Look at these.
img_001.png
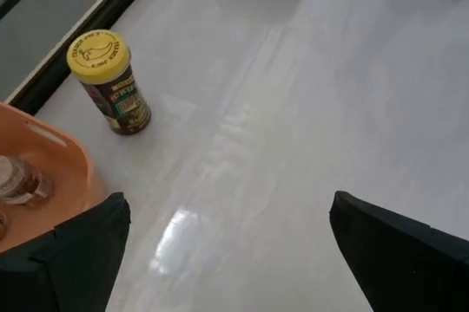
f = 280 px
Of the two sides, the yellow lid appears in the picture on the left.
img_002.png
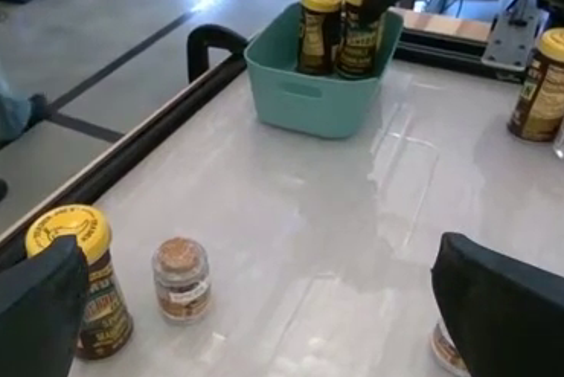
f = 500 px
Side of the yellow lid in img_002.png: left.
